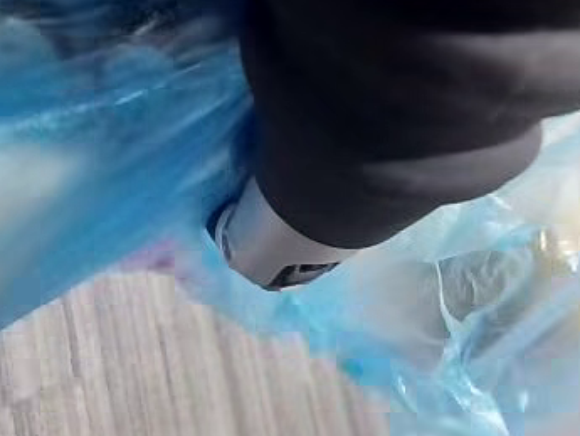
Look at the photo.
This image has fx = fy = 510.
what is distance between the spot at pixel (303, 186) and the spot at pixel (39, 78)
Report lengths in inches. 2.1
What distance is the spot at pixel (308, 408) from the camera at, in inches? 40.5
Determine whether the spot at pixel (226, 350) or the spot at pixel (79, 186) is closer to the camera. spot at pixel (79, 186)
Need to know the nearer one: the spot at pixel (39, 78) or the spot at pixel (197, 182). spot at pixel (39, 78)
